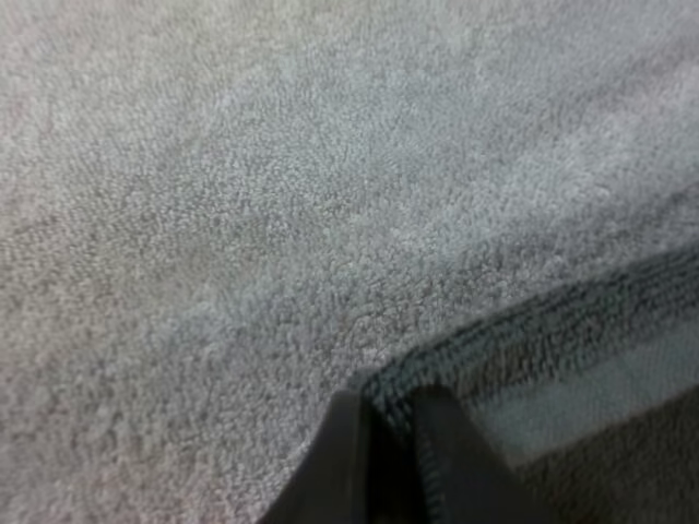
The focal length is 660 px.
I want to know how far the point at (1,185) is from the camera. I need it in metres. Answer in JSON.
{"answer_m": 0.181}
Estimate the camera's range to the point at (2,188). I need it in metres. Answer in JSON.
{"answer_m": 0.180}
Range to the point at (4,85)? I need it in metres. Answer in JSON.
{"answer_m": 0.191}
How far does the point at (2,188) sit from the point at (1,185)? I need it in metres. Answer in JSON.
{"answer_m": 0.001}
Camera distance of the point at (6,45)? I need it in metres. Answer in JSON.
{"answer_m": 0.196}
i need the depth for the point at (4,170)
I need it in metres. Answer in JSON.
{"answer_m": 0.182}
